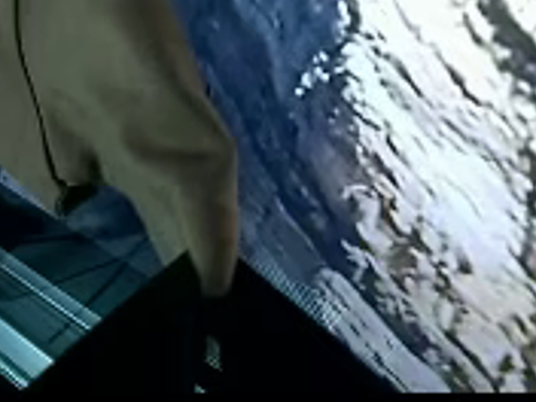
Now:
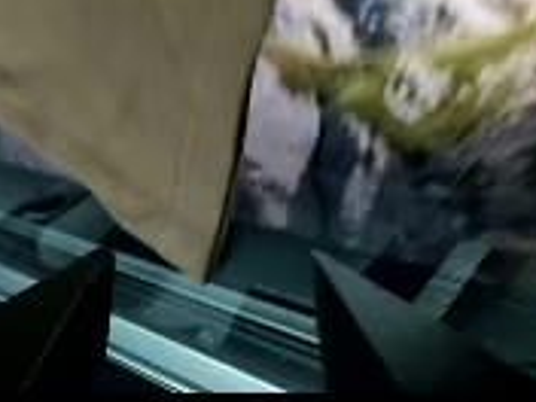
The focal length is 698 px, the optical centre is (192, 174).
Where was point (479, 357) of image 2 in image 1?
on the gripper
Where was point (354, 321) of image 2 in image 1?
on the gripper
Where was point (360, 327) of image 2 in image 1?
on the gripper
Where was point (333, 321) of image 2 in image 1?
on the gripper
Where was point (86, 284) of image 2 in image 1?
on the gripper
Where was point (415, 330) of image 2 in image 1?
on the gripper
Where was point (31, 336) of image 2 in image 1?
on the gripper
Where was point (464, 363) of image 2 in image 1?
on the gripper
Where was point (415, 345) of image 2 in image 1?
on the gripper
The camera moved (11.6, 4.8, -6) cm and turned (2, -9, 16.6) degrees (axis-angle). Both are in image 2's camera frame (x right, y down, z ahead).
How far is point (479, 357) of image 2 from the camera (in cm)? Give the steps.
In image 1: it moves with the camera, so can't triangulate
Estimated depth ≈ 12.2 cm
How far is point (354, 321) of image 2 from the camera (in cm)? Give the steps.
In image 1: it moves with the camera, so can't triangulate
Estimated depth ≈ 14.0 cm
